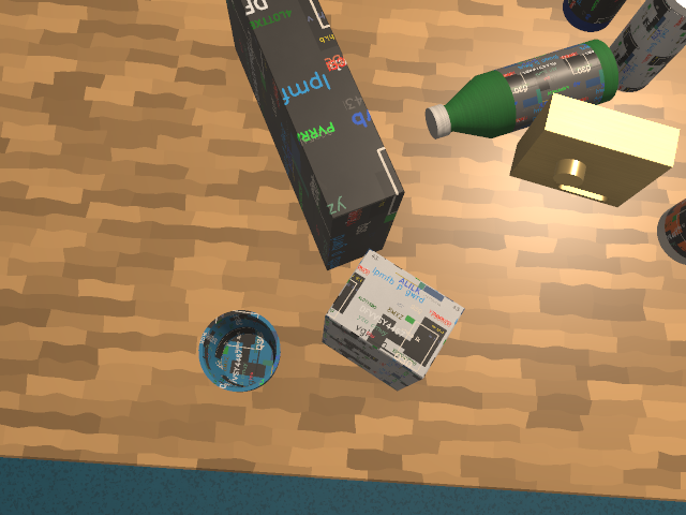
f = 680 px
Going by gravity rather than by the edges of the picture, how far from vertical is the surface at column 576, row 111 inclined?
90°

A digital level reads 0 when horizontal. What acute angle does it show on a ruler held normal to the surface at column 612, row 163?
0°

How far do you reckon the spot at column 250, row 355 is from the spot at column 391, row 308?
7 in

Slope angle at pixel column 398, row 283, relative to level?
0°

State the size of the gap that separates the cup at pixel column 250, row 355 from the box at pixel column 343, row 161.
3 in

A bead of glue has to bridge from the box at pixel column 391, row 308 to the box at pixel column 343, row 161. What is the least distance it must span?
1 in

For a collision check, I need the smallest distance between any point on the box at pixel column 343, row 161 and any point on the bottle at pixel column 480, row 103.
3 in

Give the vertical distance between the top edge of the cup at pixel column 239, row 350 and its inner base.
3 in

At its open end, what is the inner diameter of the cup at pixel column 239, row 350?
2 in

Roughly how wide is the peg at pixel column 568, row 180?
1 in

